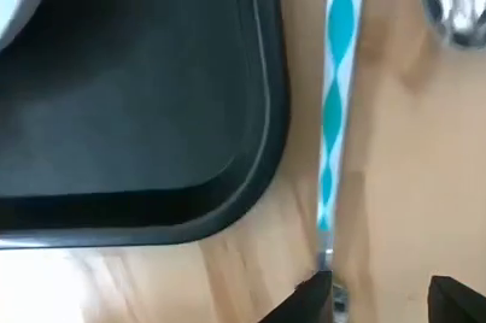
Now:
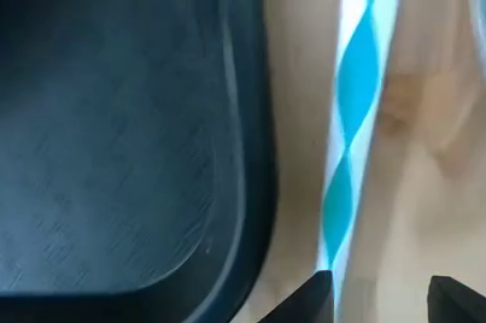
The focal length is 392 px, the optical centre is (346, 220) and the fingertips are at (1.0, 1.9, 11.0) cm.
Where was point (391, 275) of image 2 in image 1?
[375, 172]
